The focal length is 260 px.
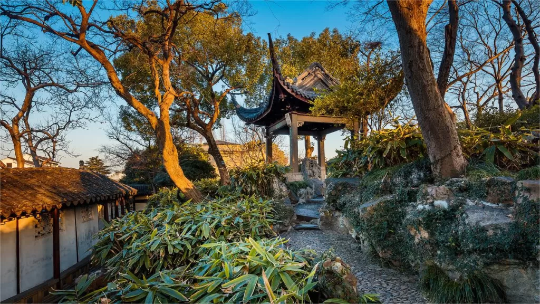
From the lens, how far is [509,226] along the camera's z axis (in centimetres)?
205

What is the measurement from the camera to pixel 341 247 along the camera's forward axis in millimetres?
4234

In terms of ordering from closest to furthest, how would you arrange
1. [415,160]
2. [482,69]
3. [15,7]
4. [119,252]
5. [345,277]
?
[345,277], [415,160], [119,252], [15,7], [482,69]

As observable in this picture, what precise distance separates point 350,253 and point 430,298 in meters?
1.58

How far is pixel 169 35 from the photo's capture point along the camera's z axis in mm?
7004

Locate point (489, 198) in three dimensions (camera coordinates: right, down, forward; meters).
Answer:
(2.03, 0.43, 2.40)

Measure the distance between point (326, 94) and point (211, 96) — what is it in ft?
20.1

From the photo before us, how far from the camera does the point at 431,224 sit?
101 inches

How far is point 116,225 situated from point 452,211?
5593 mm

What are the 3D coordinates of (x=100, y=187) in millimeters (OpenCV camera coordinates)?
(-5216, 1098, 8031)

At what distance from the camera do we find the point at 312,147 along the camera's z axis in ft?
57.3

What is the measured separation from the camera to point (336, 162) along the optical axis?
217 inches

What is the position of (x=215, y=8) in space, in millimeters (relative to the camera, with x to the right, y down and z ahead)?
(-1673, -4388, 7977)

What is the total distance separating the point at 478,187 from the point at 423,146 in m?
1.26

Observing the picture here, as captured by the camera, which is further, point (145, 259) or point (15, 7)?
point (15, 7)

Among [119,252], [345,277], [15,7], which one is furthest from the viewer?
[15,7]

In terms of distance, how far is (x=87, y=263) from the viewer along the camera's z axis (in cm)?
746

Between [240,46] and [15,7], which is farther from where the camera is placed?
[240,46]

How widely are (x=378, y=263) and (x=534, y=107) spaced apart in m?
4.55

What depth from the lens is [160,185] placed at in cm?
1257

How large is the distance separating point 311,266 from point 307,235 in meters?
2.89

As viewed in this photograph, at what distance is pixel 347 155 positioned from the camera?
5.17m
